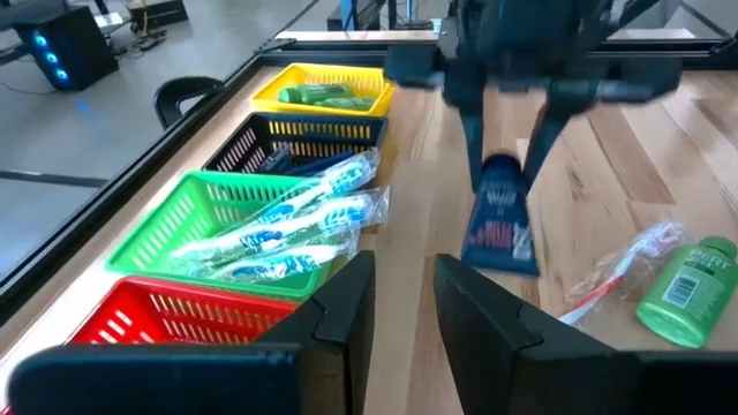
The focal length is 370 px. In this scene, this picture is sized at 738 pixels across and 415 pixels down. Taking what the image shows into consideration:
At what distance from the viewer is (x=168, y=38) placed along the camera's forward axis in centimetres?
379.6

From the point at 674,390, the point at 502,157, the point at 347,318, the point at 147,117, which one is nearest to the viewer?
the point at 674,390

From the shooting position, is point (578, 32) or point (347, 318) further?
point (578, 32)

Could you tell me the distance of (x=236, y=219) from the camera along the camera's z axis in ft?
1.138

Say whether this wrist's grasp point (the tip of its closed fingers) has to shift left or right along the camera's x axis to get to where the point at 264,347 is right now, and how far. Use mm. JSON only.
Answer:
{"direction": "left", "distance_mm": 21}

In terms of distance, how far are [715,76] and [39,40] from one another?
3.786 m

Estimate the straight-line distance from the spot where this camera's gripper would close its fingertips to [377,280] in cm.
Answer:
19.3

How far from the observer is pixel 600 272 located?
0.944 feet

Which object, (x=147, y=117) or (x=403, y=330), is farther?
(x=147, y=117)

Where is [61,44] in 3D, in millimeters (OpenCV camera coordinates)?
(-2311, -1245, 2765)

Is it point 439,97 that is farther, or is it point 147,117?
point 147,117

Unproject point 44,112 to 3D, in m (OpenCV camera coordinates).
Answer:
(-2.369, -0.716, 2.683)

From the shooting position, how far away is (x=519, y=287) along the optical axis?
283 millimetres

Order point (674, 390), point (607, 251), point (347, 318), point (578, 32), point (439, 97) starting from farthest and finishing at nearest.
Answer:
point (439, 97) → point (607, 251) → point (578, 32) → point (347, 318) → point (674, 390)

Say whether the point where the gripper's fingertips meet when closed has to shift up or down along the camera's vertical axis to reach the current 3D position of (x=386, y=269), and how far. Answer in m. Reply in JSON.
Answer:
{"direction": "down", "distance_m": 0.028}

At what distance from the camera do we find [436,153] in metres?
0.425

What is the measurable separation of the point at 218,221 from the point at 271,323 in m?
0.159

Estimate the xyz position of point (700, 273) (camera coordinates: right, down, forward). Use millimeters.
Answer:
(222, 42, 250)

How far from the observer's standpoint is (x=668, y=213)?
12.97 inches

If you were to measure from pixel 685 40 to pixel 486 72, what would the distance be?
536 mm

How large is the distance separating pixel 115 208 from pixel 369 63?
0.434 m

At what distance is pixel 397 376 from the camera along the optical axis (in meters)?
0.240

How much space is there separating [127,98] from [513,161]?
127.72 inches

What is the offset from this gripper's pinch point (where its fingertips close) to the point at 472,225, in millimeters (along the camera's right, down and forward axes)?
(54, -10, 130)

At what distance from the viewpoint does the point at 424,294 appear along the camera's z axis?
0.285 meters

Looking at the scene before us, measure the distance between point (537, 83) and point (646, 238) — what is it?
0.156 m

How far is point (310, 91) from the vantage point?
0.436 m
